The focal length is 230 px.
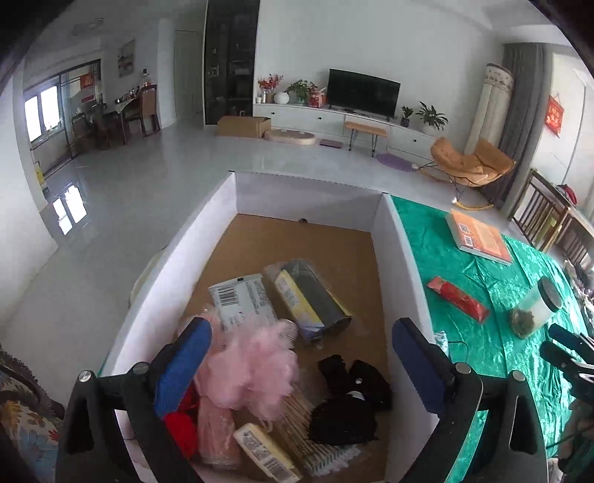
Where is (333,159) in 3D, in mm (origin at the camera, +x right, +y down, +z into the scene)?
(333, -955, 2129)

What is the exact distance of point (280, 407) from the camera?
181mm

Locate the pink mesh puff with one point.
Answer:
(256, 368)

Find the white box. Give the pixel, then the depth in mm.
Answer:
(405, 260), 283 mm

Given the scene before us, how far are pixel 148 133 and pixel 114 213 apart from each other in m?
2.470

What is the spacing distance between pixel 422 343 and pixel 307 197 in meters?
0.374

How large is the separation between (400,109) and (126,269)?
311.1 centimetres

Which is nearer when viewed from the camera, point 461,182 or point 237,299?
point 237,299

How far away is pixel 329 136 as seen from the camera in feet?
8.255

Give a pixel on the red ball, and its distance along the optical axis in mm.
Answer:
(182, 431), 148 mm

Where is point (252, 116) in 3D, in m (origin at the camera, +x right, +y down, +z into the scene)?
(-0.617, -1.798, 2.527)

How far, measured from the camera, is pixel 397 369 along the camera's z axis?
23.3 centimetres

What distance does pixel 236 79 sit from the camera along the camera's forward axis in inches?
88.76

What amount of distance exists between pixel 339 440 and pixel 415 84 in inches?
122.67

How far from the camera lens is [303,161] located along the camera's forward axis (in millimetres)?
2043

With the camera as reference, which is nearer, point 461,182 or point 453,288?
point 453,288

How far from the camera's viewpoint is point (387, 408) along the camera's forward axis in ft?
0.674

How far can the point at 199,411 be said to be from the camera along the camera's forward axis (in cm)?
17.3

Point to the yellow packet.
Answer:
[266, 455]

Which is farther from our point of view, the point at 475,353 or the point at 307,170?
the point at 307,170

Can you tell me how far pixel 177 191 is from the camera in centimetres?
159.9
